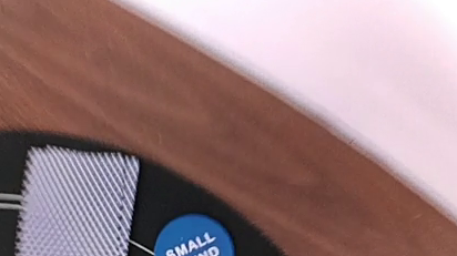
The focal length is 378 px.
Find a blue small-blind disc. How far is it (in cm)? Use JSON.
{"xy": [195, 254], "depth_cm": 22.4}
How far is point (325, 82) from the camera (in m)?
0.253
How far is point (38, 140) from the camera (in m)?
0.226
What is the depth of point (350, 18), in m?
0.197
